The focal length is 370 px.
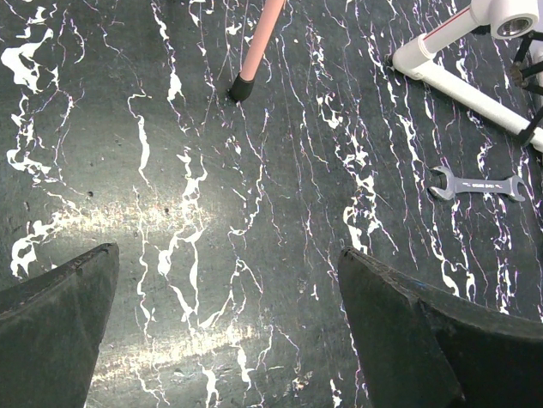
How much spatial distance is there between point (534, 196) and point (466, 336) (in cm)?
71.0

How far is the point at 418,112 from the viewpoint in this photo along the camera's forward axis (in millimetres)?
531

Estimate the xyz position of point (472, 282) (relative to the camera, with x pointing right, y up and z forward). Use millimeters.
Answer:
(269, -106, 526)

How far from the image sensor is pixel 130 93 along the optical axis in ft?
1.04

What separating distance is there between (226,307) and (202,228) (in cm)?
7.5

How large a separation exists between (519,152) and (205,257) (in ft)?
1.94

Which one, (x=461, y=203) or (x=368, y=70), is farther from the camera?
(x=461, y=203)

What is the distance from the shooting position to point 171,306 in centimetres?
30.4

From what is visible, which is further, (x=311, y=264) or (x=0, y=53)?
(x=311, y=264)

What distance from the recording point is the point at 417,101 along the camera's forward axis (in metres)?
0.54

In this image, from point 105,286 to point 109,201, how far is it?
0.18 meters

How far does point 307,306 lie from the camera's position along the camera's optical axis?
37.7 cm

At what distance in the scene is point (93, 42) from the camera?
12.04 inches

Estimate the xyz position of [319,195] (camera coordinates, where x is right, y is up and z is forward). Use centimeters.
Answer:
(5.1, 0.9, 41.0)

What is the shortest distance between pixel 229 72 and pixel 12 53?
0.632 ft

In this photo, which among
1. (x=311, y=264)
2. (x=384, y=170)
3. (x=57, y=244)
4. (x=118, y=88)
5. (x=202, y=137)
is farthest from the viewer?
(x=384, y=170)

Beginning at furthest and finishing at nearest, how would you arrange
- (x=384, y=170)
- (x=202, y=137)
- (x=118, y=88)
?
(x=384, y=170) > (x=202, y=137) > (x=118, y=88)

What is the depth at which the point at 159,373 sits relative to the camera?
0.29m

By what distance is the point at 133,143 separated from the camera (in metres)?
0.31

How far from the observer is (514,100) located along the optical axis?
2.243ft

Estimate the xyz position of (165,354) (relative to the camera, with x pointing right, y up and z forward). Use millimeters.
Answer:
(-87, -123, 294)

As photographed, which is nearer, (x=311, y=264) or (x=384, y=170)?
(x=311, y=264)

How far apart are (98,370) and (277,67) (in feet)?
1.12
